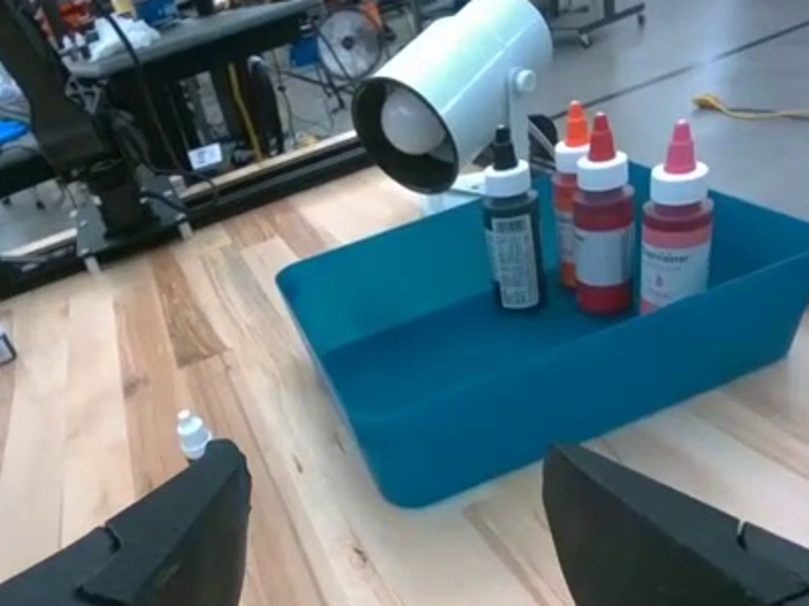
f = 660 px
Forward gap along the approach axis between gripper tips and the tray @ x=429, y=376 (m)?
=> 0.282 meters
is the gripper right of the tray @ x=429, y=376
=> nope
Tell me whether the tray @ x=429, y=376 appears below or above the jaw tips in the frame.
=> above
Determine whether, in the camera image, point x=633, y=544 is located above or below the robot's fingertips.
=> below
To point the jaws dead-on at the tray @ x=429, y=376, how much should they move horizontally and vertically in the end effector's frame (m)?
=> right by 0.048 meters / down by 0.102 meters
